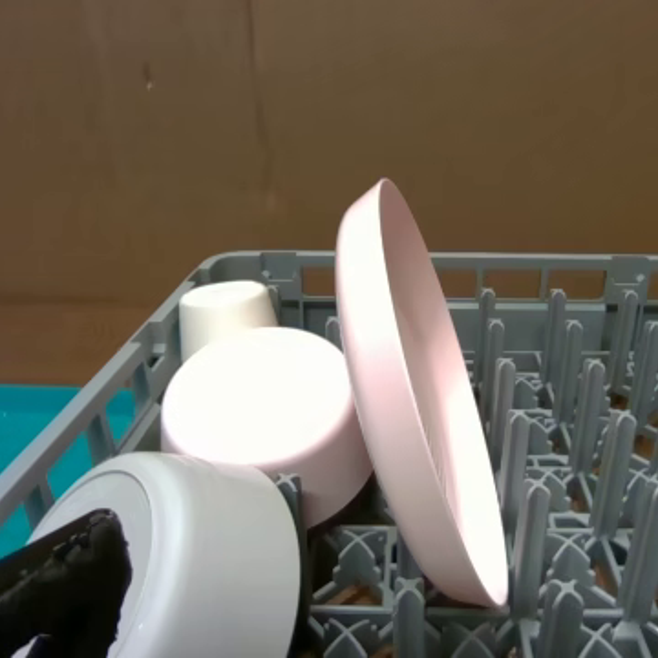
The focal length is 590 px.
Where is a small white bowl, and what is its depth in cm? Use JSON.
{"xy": [256, 404], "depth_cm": 29.1}
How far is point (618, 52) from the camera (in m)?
0.516
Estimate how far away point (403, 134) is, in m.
0.556
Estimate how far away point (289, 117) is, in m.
0.554
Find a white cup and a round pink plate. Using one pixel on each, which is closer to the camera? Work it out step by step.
White cup: at (223, 309), depth ≈ 36.9 cm
Round pink plate: at (446, 426), depth ≈ 33.1 cm
Compare the depths: 33.1 < 36.9
Closer: round pink plate
